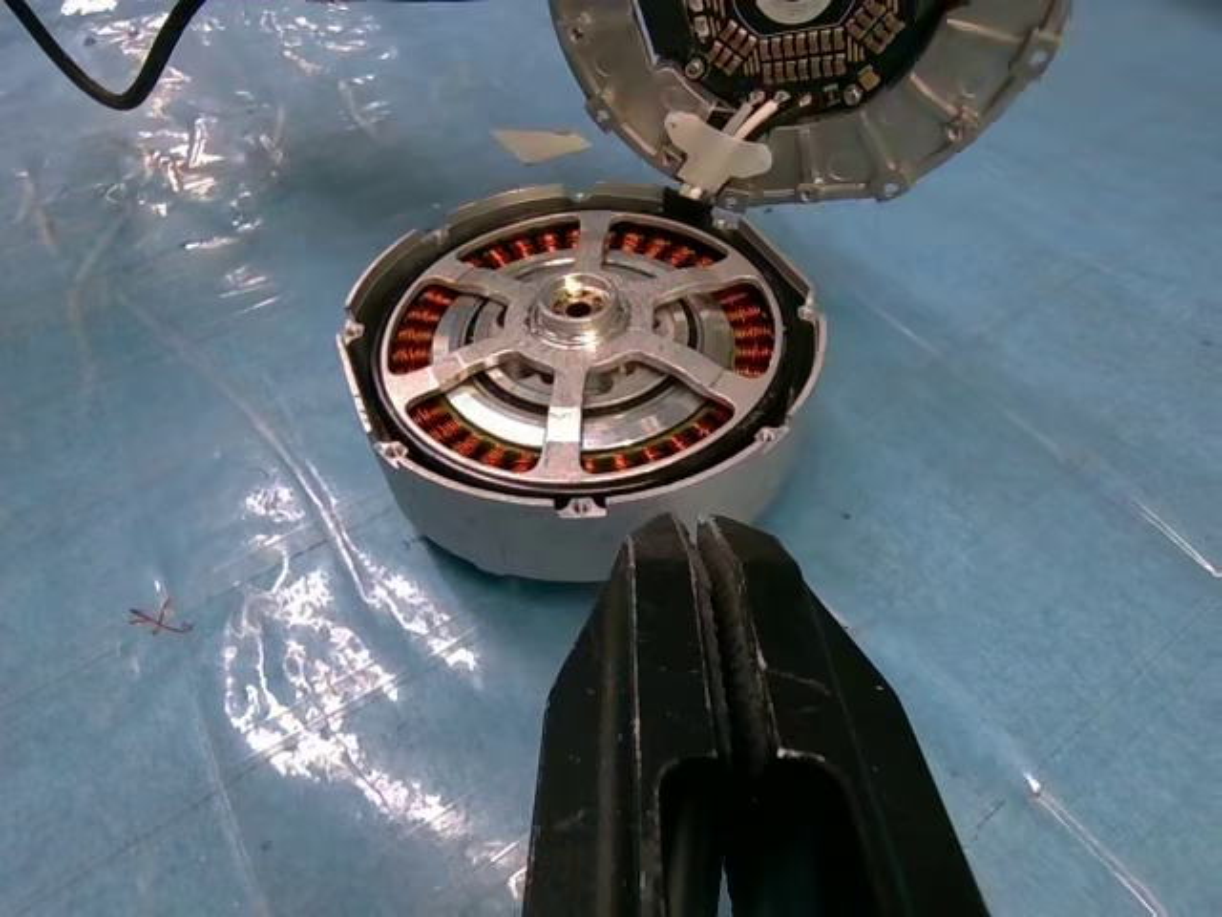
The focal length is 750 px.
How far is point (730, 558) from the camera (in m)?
0.081
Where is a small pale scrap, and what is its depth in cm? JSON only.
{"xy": [543, 144], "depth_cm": 25.0}
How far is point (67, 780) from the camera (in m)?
0.126
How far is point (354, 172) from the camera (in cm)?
24.3
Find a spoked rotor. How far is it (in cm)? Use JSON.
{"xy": [579, 304], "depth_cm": 15.3}
